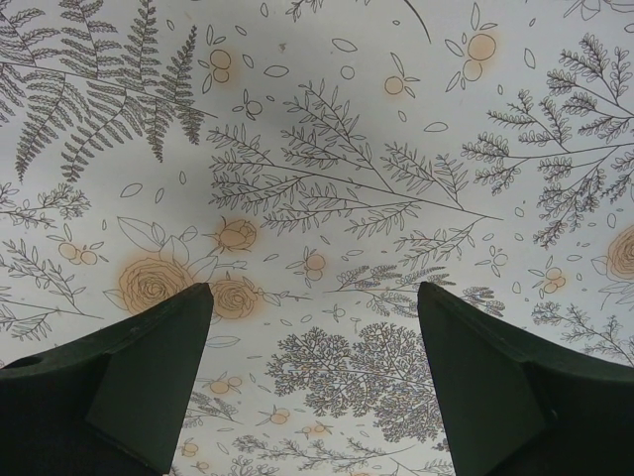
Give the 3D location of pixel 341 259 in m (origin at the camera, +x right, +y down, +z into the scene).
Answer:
(0.013, 0.009, 0.215)

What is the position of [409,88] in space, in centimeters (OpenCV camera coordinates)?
(4.3, -7.1, 18.0)

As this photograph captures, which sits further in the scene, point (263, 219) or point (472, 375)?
point (263, 219)

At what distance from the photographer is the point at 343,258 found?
0.214 metres

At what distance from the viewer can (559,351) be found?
0.082 meters

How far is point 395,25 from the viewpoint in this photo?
0.553 ft

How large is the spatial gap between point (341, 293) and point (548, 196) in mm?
124

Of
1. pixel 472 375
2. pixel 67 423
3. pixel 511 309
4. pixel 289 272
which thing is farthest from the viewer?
pixel 511 309

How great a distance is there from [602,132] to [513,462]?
0.614 feet

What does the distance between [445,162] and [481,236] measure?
0.163 ft

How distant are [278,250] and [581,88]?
169 millimetres

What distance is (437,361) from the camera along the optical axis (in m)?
0.125

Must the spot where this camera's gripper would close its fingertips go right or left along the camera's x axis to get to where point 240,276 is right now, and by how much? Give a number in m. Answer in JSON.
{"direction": "left", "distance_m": 0.041}

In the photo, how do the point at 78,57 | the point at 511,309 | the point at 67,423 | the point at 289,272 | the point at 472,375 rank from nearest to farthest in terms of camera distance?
the point at 67,423 < the point at 472,375 < the point at 78,57 < the point at 289,272 < the point at 511,309

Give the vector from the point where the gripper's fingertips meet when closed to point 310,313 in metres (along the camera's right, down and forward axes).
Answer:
(-0.003, 0.023, 0.079)

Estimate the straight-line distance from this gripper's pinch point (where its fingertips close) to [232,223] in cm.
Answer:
7.3

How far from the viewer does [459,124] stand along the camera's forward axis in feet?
0.618

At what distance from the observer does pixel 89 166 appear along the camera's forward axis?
18.3 cm

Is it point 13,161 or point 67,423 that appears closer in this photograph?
point 67,423

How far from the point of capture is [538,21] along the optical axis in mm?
172

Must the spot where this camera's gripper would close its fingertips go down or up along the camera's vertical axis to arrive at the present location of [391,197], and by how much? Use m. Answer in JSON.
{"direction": "up", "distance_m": 0.042}

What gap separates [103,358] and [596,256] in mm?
256

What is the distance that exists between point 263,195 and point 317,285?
0.060 metres

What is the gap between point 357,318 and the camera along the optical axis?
0.762 ft

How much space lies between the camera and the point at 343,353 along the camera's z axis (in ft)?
0.795

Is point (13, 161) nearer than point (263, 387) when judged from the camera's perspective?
Yes

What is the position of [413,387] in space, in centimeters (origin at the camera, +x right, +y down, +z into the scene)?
(6.4, 9.7, 25.9)
